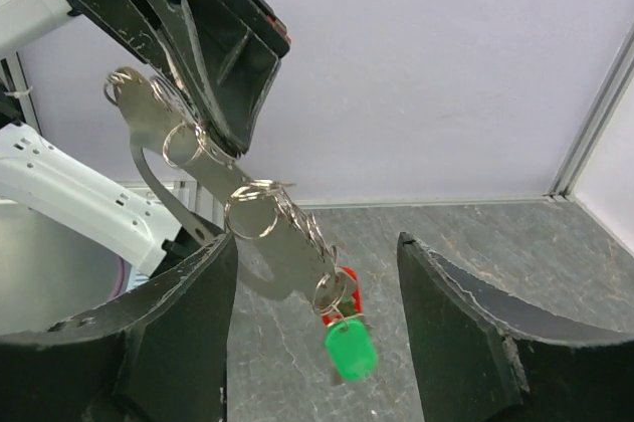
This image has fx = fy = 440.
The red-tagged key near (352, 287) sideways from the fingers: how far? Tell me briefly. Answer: Estimate: 1.5cm right.
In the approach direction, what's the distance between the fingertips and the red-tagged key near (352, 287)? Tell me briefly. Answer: Around 0.7cm forward.
